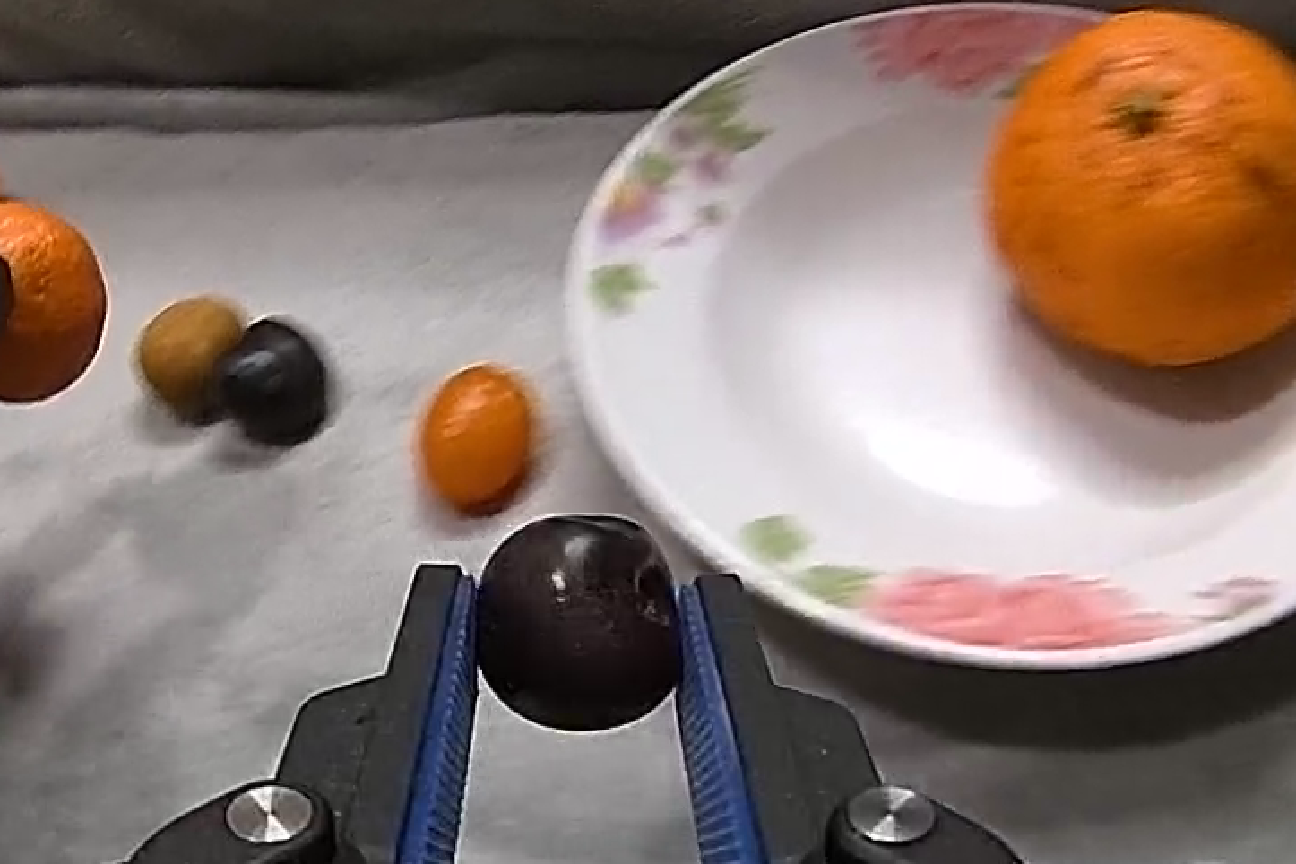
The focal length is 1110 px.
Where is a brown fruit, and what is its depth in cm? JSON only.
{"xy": [187, 357], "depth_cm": 25.0}
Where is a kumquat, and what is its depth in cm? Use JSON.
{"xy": [477, 432], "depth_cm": 21.7}
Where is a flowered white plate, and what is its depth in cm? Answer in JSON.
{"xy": [803, 341], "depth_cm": 22.8}
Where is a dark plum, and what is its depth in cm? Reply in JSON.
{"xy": [275, 380], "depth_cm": 24.0}
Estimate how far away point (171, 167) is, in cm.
34.5
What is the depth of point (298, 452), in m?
0.244
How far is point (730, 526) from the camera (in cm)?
17.4
